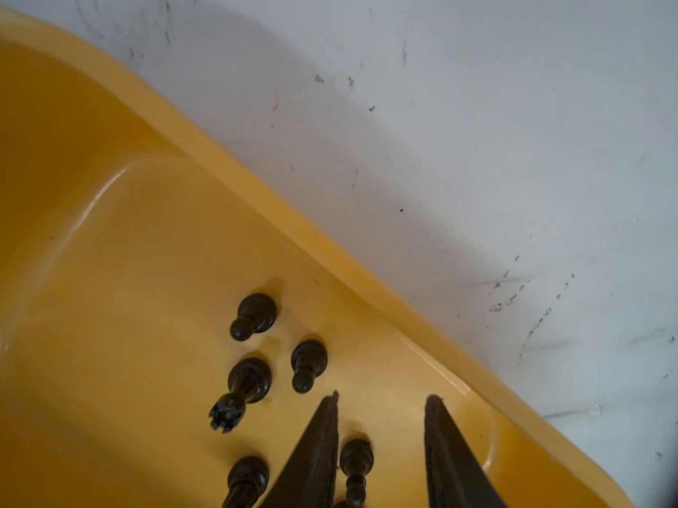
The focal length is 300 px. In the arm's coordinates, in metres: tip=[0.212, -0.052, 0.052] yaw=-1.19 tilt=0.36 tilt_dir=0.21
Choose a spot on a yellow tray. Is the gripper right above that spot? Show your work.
Yellow tray: at (98, 216)
Going straight down, the gripper lands at: (374, 356)
Gap right in the picture ≈ -0.110 m
Gap up in the picture ≈ 0.058 m
Picture right, in the arm's axes = (cos(yaw), sin(yaw)) = (cos(-1.19), sin(-1.19)) = (0.372, -0.928)
Picture up, in the arm's axes = (-sin(yaw), cos(yaw)) = (0.928, 0.372)
Move = gap right * picture right + gap up * picture up = -0.110 * (0.372, -0.928) + 0.058 * (0.928, 0.372) = (0.013, 0.124) m
Target = tip + move = (0.212, -0.052) + (0.013, 0.124) = (0.225, 0.072) m
Distance to move = sqrt(0.013^2 + 0.124^2) = 0.125 m
Lined up (within 0.02 m)? 0.125 >= 0.02, so no
